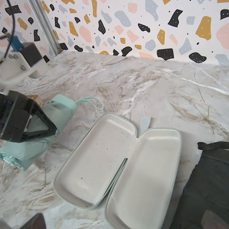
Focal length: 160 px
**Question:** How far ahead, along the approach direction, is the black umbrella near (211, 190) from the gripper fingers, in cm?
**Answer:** 9.0

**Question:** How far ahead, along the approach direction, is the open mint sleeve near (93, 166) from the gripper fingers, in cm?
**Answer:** 17.4

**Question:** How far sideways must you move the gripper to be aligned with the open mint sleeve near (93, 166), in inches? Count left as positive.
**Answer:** 2.4

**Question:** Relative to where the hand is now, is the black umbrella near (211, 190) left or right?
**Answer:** right

